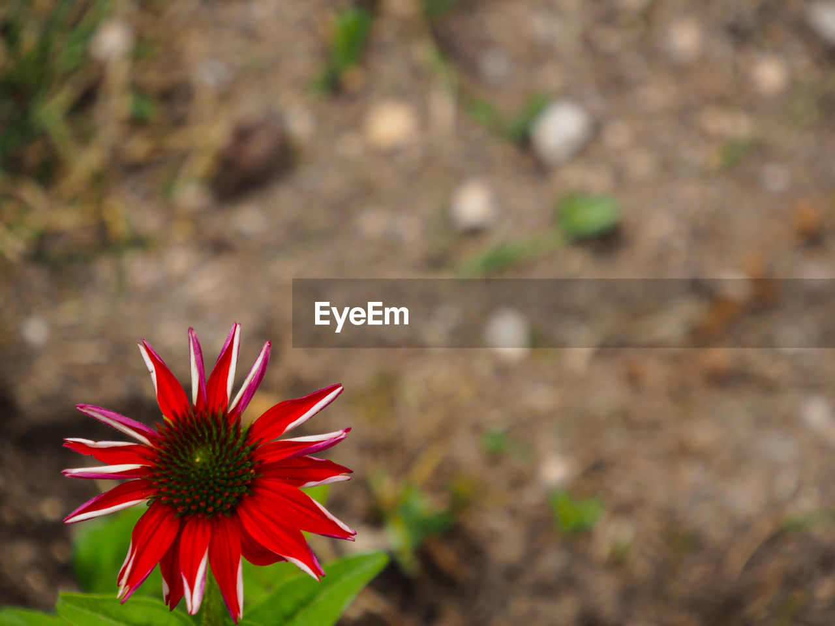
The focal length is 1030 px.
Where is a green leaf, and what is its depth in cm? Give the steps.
Position in the image: (509, 255)
Opposite edges: (456, 272), (562, 238)
Size in the image = √((562 − 456)² + (272 − 238)²) = 111 px
True size ≈ 5.0 cm
Depth = focal length × true size / size in the image = 1030 × 5.0 / 111 = 46.4 cm
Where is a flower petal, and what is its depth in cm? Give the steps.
Position in the image: (298, 447)
Opposite edges: (252, 456), (348, 435)
Size in the image = √((348 − 252)² + (456 − 435)²) = 98 px
True size ≈ 2.8 cm
Depth = focal length × true size / size in the image = 1030 × 2.8 / 98 = 29.4 cm
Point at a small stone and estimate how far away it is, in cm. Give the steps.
Position in the image: (561, 132)
Opposite edges: (540, 158), (581, 107)
Size in the image = √((581 − 540)² + (158 − 107)²) = 65 px
True size ≈ 3.0 cm
Depth = focal length × true size / size in the image = 1030 × 3.0 / 65 = 47.5 cm
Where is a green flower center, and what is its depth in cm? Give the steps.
Position in the image: (202, 464)
Opposite edges: (194, 514), (211, 414)
Size in the image = √((211 − 194)² + (514 − 414)²) = 101 px
True size ≈ 2.9 cm
Depth = focal length × true size / size in the image = 1030 × 2.9 / 101 = 29.6 cm
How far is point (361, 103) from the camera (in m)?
0.478
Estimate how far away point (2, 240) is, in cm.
43.7
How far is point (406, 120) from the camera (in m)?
0.477
